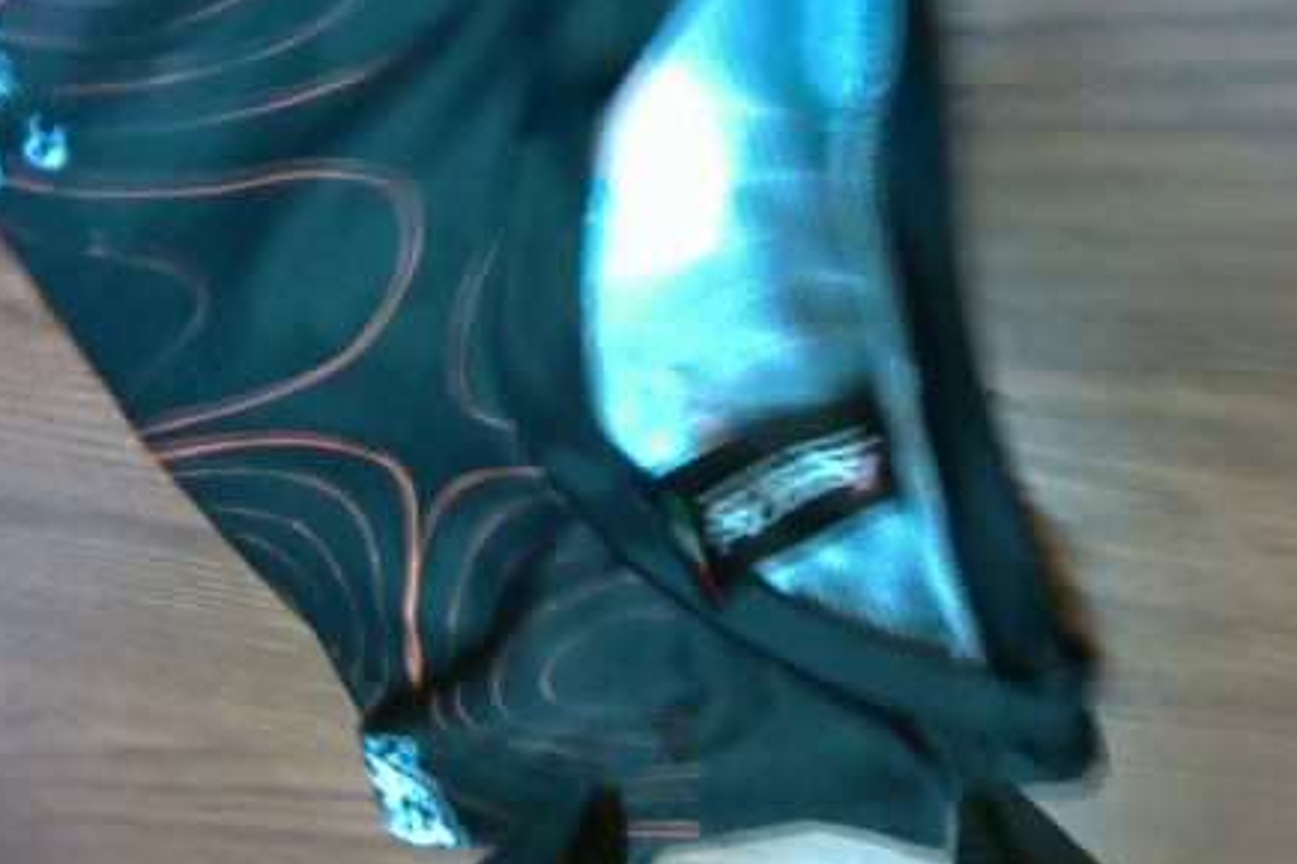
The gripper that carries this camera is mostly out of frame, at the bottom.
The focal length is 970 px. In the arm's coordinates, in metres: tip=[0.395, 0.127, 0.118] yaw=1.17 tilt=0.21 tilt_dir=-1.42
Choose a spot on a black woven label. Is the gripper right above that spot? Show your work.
Black woven label: pixel (799, 473)
Where the gripper would land: (896, 344)
Gap right in the picture ~ -0.019 m
Gap up in the picture ~ -0.032 m
Picture right, in the arm's axes = (cos(yaw), sin(yaw)) = (cos(1.17), sin(1.17)) = (0.390, 0.921)
Picture up, in the arm's axes = (-sin(yaw), cos(yaw)) = (-0.921, 0.390)
Move = gap right * picture right + gap up * picture up = -0.019 * (0.390, 0.921) + (-0.032) * (-0.921, 0.390) = (0.022, -0.030) m
Goal = tip + move = (0.395, 0.127) + (0.022, -0.030) = (0.417, 0.097) m
Length of the move = sqrt(0.022**2 + (-0.030)**2) = 0.037 m
Lined up (within 0.02 m)? 0.037 >= 0.02, so no
